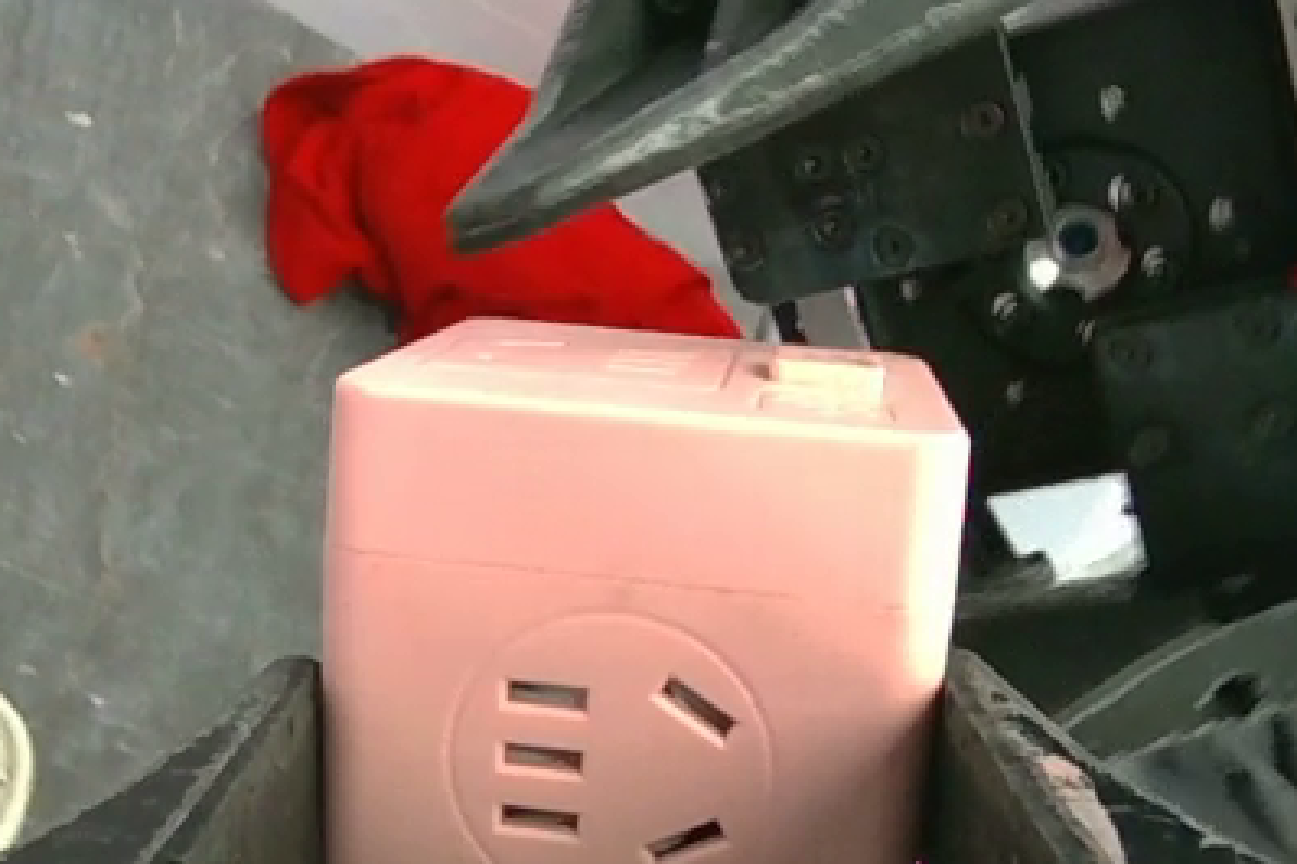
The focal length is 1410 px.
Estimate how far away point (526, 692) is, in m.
0.130
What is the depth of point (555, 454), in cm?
12.5
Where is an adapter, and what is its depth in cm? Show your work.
Pixel: (646, 516)
Edges: (324, 632), (937, 695)
Span in pixels = √((937 − 324)² + (695 − 632)²) = 616 px
Physical span ≈ 5.7 cm
Depth = focal length × physical span ÷ span in pixels = 1410 × 5.7 ÷ 616 = 13.0 cm
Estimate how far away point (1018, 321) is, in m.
0.224
